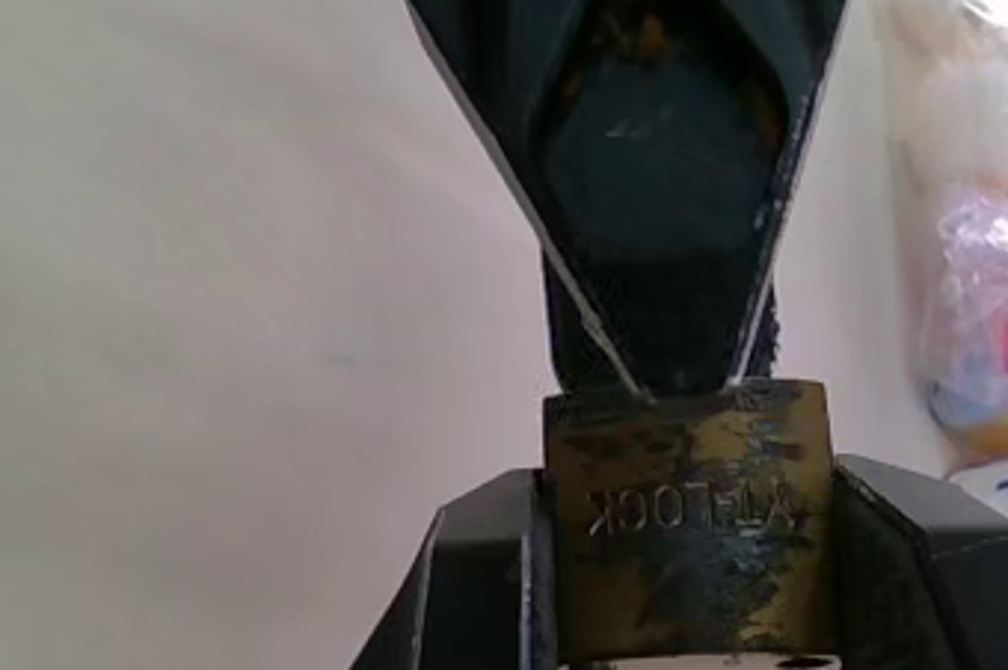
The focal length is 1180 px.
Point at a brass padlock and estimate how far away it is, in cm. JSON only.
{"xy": [695, 570], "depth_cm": 8.9}
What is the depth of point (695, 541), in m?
0.090
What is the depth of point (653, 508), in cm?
9.0
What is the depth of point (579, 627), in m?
0.090
